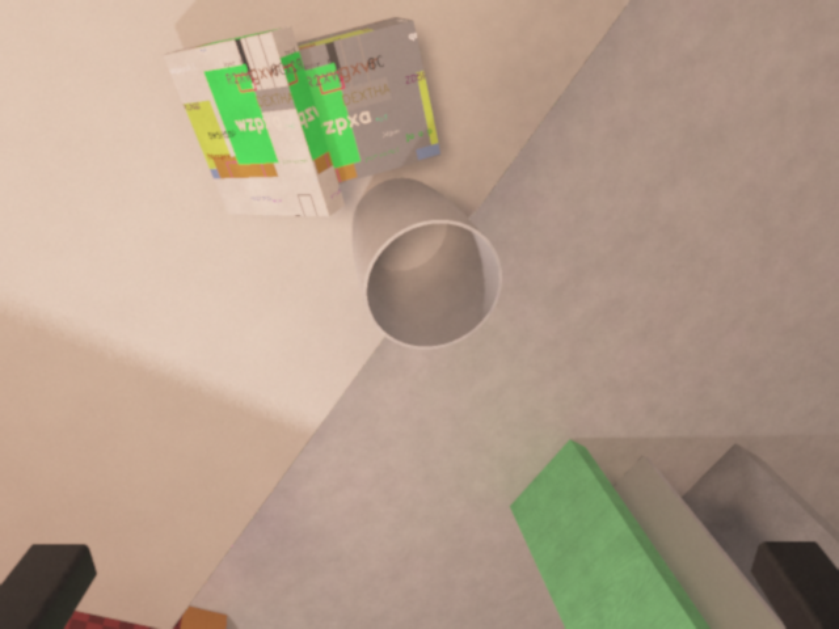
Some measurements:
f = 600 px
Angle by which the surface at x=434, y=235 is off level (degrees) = 0
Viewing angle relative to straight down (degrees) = 31
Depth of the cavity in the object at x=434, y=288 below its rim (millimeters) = 121
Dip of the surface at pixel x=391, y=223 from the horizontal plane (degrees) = 89
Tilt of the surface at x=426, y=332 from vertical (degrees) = 0
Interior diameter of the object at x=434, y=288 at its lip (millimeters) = 92
